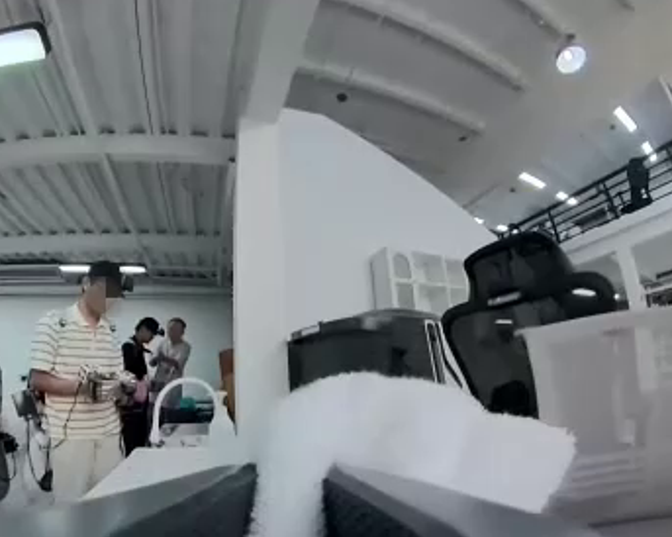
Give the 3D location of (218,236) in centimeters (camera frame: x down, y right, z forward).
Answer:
(-45.9, -153.5, 372.6)

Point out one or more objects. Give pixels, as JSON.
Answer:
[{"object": "towel", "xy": [388, 422]}]

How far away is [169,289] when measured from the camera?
4.117 m

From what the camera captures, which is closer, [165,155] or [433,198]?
[165,155]

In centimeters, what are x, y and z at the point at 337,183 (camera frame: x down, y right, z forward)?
(-87.5, 3.0, 304.8)

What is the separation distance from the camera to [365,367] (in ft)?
3.577

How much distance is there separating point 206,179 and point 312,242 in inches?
46.93

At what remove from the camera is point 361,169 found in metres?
3.277

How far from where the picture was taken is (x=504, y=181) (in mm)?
6143

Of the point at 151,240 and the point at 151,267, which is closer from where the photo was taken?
the point at 151,240

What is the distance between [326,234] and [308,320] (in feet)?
2.763

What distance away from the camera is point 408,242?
3.192 metres

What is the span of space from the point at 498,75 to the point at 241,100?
5.905 metres

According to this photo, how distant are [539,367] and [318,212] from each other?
242.4 cm

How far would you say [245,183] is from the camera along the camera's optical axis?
1606 mm

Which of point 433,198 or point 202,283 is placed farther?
point 202,283

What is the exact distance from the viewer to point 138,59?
1.418 m

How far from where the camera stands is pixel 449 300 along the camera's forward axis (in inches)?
112.60
